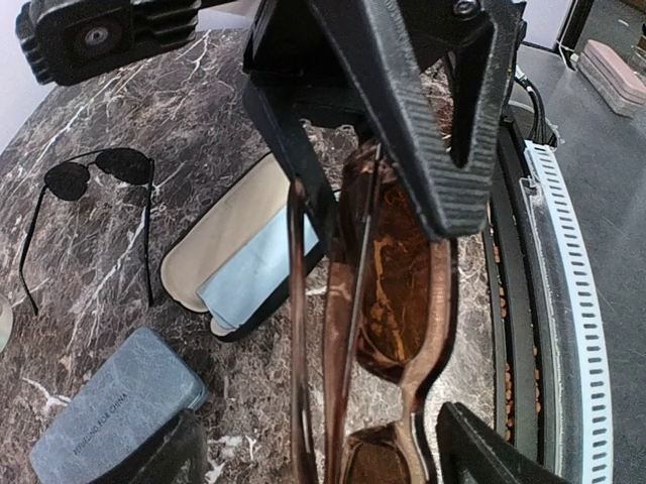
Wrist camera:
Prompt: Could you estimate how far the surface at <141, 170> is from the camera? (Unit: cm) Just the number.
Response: 32.3

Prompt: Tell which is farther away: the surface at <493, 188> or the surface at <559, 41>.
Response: surface at <559, 41>

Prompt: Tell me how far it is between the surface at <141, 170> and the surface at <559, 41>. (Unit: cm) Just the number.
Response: 77.8

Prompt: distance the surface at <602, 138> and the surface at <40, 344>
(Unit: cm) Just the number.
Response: 74.8

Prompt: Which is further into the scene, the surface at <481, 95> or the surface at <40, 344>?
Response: surface at <40, 344>

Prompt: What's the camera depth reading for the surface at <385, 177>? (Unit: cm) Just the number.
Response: 8.5

